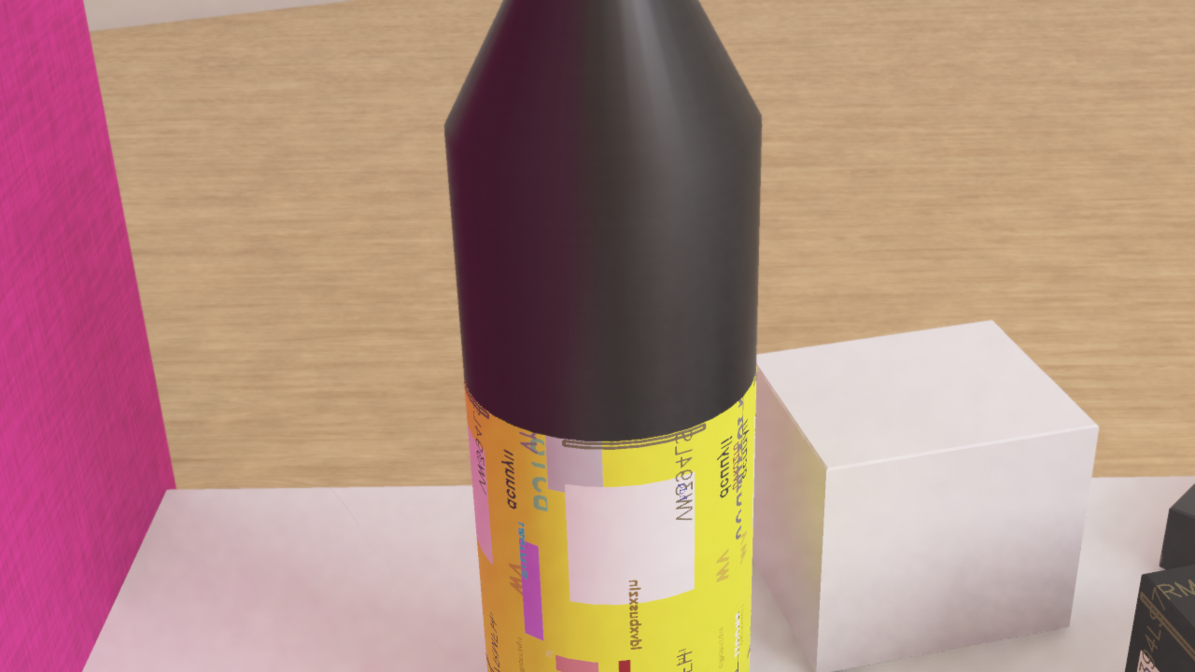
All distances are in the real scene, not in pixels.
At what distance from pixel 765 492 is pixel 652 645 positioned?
5.92 inches

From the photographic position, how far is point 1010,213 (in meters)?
2.38

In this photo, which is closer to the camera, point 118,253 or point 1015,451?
point 1015,451

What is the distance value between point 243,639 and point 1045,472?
12.11 inches

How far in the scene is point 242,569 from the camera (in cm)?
63.7

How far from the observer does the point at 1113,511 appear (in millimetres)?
656

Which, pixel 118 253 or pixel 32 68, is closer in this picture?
pixel 32 68

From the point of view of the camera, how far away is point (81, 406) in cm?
58.8

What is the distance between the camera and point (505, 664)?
0.49 metres

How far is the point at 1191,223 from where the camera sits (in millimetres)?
2328

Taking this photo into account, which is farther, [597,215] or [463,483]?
[463,483]

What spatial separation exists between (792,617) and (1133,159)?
216.3 cm

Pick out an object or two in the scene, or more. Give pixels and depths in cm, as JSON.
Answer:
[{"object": "box", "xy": [917, 494], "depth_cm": 54.1}]

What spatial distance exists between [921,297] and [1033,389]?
5.255ft

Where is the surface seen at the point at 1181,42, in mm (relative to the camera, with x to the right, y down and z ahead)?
(1159, -583, 3072)

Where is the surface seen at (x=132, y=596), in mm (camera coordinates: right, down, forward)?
(-188, 105, 624)

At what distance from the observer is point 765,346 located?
2032 millimetres

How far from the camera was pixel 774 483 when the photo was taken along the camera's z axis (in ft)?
1.93
